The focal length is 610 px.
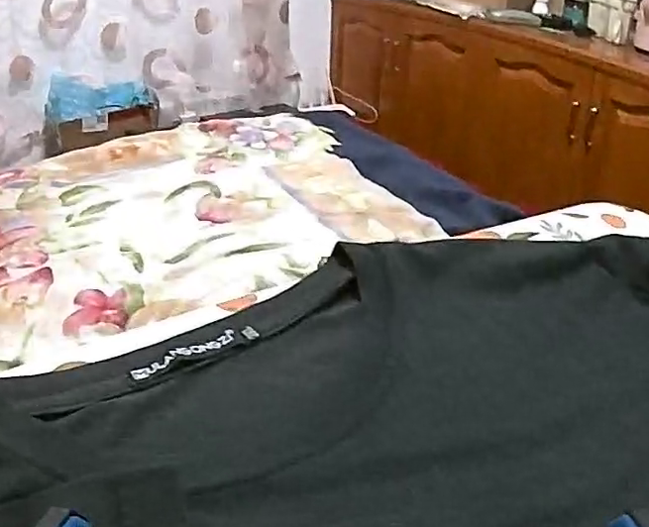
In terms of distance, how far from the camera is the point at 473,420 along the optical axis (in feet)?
0.762

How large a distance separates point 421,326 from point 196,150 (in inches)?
37.09

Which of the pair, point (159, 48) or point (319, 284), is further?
point (159, 48)

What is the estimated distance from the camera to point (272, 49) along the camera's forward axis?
195.3cm

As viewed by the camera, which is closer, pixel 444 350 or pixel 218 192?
pixel 444 350

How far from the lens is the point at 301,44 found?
2.045 m

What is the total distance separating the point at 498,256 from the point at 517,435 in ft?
0.423

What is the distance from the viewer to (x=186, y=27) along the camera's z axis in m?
1.778

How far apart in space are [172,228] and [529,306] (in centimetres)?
64.8

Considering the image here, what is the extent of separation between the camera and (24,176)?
1.052m

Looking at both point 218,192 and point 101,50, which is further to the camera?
point 101,50

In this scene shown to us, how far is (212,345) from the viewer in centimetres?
26.0

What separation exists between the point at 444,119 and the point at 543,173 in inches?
15.31

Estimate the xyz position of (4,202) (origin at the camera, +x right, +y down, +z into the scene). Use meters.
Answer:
(-0.551, -0.120, 0.957)

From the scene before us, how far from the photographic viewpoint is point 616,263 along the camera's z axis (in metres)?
0.330

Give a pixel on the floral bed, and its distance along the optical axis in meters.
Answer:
(125,237), 0.839 meters

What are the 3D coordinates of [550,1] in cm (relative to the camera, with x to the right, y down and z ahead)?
(63.1, -77.3, 157.0)

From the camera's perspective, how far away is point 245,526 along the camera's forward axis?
179 mm

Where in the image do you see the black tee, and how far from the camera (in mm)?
[412, 395], 243 mm
